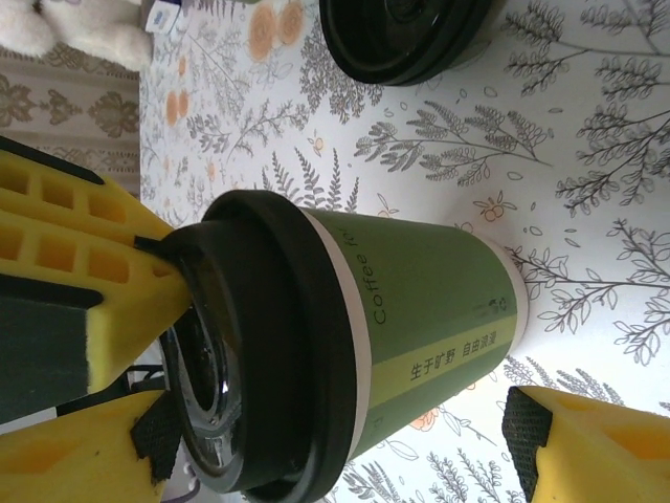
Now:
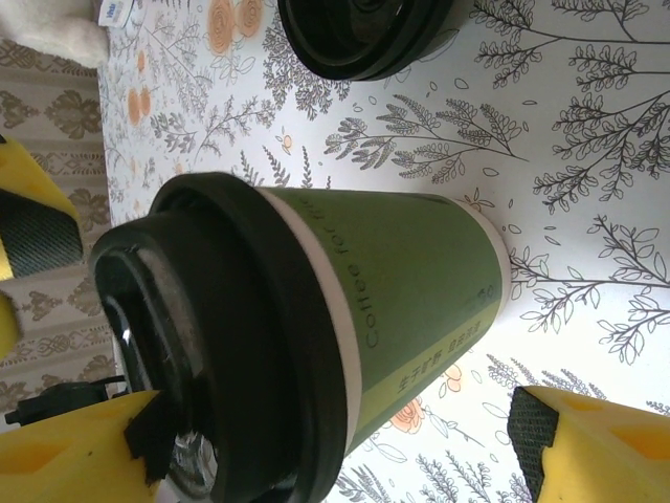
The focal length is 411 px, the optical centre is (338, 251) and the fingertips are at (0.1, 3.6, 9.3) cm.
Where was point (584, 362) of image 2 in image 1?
[600, 362]
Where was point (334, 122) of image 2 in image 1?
[365, 125]
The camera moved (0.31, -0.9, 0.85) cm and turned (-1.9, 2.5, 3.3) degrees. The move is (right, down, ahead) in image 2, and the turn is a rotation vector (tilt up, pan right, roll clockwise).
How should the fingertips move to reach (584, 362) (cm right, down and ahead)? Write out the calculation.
In image 1: (600, 362)
Lens distortion: small
With the camera's turn undone = (600, 362) rotated by (1.9, -2.5, -3.3) degrees = (579, 331)
Parallax in y = 331 - 362 = -31 px
Pixels from centre = 331 - 251 = 80 px
Depth = (focal length * move down - pixels from centre * move ahead) / parallax = (411 * (-0.9) - 80 * 0.85) / (-31) = (-369.9 - 68) / (-31) = -437.9 / (-31) = 14.1 cm
Right of the camera ≈ 8.6 cm
Down from the camera ≈ 3.9 cm
From the fingertips = (right, down, depth) - fingertips = (8.6, 3.9, 14.1) - (0.1, 3.6, 9.3) = (8.5, 0.3, 4.8) cm
Between the fingers? no
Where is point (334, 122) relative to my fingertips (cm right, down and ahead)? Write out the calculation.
In image 1: (365, 125)
Lens distortion: small, but the shift is too small to rely on once the turn is undone
Depth by eye ≈ 21.7 cm
Right of the camera = (x - centre x) * depth / focal length = (334 - 338) * 21.7 / 411 = -0.2 cm
Down from the camera = (y - centre y) * depth / focal length = (122 - 251) * 21.7 / 411 = -6.8 cm
From the fingertips = (right, down, depth) - fingertips = (-0.2, -6.8, 21.7) - (0.1, 3.6, 9.3) = (-0.3, -10.4, 12.4) cm
Between the fingers? no
